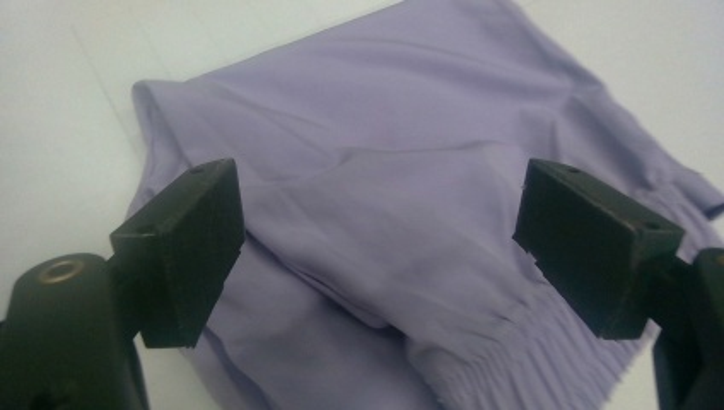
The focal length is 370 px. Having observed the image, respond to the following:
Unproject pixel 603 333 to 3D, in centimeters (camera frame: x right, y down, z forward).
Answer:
(4.9, 2.6, 7.4)

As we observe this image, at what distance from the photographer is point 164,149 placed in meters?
0.159

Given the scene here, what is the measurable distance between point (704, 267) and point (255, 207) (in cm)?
12.1

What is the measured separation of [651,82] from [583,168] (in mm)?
123

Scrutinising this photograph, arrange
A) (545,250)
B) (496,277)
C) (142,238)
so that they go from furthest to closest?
(496,277)
(545,250)
(142,238)

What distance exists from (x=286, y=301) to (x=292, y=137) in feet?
0.233

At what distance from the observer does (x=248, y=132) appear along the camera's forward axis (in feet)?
0.509

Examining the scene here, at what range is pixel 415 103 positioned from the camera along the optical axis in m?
0.185

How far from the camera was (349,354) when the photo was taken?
0.404 feet

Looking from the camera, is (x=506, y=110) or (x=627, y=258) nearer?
(x=627, y=258)

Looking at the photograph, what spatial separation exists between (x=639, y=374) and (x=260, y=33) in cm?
24.8

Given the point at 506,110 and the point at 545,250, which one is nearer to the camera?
the point at 545,250

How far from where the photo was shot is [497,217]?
142 millimetres

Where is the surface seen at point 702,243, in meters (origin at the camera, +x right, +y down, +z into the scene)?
(0.127, 0.014, 0.137)

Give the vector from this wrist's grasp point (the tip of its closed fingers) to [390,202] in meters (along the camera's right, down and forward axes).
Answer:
(0.005, 0.004, 0.028)

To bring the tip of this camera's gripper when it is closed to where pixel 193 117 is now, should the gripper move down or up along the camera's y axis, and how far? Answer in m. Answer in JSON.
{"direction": "up", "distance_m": 0.032}

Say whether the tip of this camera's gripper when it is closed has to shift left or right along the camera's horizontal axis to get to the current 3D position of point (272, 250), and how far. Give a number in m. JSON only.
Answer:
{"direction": "left", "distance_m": 0.036}

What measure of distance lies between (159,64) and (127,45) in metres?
0.022

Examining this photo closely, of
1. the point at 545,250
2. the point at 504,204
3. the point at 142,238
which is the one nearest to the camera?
the point at 142,238

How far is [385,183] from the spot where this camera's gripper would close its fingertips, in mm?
35

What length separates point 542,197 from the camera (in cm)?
9.1

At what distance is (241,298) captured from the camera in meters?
0.126

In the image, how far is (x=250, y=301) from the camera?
0.125m

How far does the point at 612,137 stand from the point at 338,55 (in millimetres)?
135

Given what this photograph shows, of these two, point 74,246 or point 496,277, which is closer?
point 496,277

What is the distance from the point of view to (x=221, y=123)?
0.506ft

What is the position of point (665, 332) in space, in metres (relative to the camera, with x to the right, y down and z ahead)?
(0.054, 0.023, 0.065)
